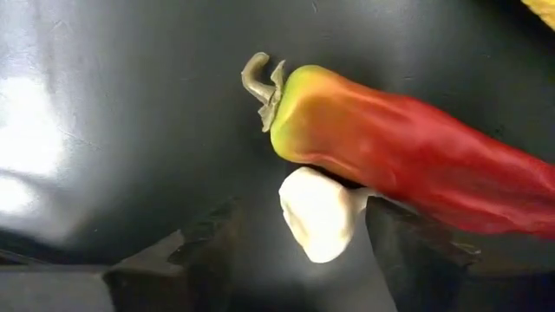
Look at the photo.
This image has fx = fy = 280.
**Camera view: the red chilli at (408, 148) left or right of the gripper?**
Right.

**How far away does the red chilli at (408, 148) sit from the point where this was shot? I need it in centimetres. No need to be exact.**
9cm.

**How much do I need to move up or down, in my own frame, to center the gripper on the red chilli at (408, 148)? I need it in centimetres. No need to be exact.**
Up 3cm.

